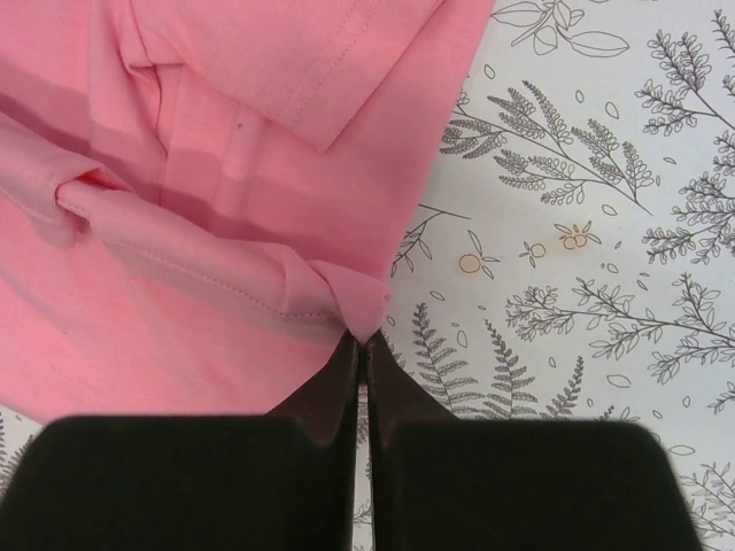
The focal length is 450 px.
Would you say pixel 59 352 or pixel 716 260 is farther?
pixel 59 352

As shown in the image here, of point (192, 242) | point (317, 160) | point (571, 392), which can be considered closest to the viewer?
point (192, 242)

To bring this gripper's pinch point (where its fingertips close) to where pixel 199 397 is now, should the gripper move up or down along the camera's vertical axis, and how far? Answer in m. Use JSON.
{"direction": "down", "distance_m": 0.034}

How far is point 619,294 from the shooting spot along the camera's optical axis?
18.3 centimetres

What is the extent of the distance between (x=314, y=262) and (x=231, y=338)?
6.8cm

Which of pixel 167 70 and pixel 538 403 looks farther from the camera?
pixel 538 403

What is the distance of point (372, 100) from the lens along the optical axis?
167 millimetres

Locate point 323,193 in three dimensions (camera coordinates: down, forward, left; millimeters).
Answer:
(-34, 177, 18)

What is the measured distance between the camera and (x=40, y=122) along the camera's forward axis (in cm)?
17.9

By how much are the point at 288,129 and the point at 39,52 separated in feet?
0.34

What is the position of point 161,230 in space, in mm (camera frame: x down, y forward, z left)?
(-17, 151, 69)

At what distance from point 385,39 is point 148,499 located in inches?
6.51

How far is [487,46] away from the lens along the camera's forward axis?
0.16 m

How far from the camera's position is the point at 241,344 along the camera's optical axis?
0.19 metres

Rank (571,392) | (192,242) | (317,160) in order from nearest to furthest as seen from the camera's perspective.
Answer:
(192,242) → (317,160) → (571,392)

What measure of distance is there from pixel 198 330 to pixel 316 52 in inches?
4.78

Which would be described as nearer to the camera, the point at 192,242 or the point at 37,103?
the point at 192,242

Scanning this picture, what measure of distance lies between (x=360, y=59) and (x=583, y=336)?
142mm

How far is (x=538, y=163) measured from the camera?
17.3cm

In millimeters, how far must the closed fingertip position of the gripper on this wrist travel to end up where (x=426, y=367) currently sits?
61

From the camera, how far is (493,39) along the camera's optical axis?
0.16 metres

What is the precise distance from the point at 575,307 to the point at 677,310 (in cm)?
4.0

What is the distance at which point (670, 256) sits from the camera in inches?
6.96

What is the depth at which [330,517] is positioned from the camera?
0.195ft

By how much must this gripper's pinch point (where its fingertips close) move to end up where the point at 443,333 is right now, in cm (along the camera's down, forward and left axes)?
(0.4, 4.6, -3.4)

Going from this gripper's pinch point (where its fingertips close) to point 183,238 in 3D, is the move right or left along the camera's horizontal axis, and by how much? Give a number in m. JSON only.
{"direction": "left", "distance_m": 0.061}

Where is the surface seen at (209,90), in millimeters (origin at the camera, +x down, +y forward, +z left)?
(-72, 170, 60)
